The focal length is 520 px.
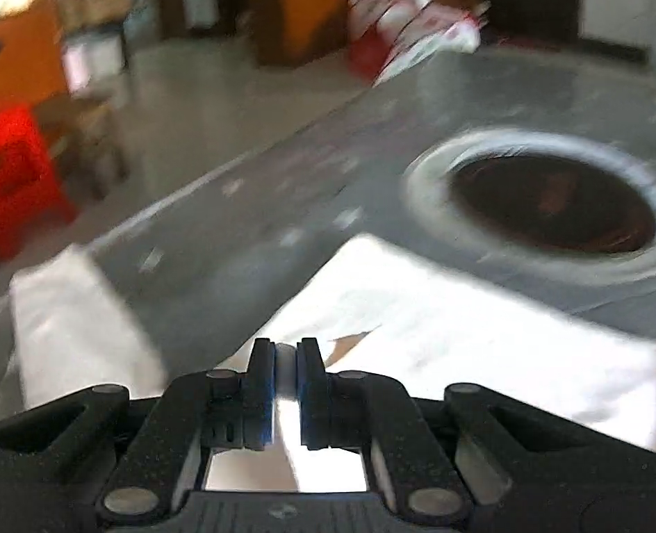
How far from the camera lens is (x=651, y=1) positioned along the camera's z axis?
3.08 meters

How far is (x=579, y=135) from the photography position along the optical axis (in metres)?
0.62

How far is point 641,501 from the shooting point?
0.171ft

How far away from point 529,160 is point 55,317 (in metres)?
0.52

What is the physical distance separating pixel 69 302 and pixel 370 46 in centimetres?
324.7

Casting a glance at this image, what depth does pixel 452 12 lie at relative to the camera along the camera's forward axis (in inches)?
123.51

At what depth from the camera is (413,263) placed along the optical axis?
398 millimetres

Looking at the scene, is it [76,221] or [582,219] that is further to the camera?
[76,221]

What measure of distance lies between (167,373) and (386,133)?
433 millimetres

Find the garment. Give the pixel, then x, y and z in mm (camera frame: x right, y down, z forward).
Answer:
(492, 356), at (105, 58, 315)

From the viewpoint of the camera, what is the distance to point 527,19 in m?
3.84

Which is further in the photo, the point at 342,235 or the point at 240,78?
the point at 240,78

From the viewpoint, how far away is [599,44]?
356.8 cm

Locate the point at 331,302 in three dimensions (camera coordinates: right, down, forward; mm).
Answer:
(2, 25, 365)

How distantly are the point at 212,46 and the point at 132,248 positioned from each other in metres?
4.23

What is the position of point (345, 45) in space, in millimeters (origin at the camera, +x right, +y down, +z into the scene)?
(157, -1680, 3700)

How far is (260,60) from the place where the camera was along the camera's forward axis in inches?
133.53

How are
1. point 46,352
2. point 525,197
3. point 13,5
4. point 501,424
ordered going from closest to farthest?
1. point 501,424
2. point 46,352
3. point 525,197
4. point 13,5
